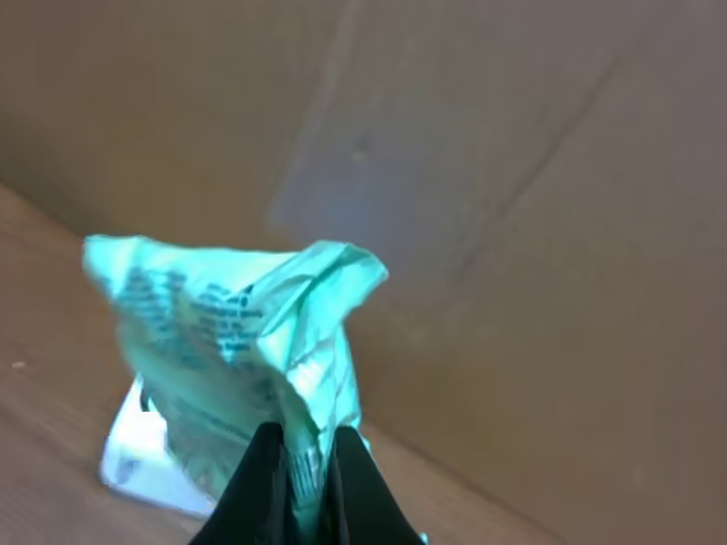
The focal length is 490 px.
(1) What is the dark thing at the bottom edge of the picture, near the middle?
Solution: The gripper's two fingers
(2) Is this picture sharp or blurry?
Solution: It's rather blurry, especially in the background.
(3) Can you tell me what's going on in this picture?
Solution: A dark two-fingered gripper is pinching a crumpled teal plastic packet with printed text, in front of plain brown surfaces.
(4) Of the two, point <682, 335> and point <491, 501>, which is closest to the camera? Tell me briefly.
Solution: Point <682, 335> sits closer.
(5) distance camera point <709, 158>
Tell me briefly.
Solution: Its depth is about 25.7 cm.
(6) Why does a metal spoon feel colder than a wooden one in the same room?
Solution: Metal conducts heat away from your hand faster than wood does.
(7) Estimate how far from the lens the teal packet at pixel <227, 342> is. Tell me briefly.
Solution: Looks like 9.2 cm.
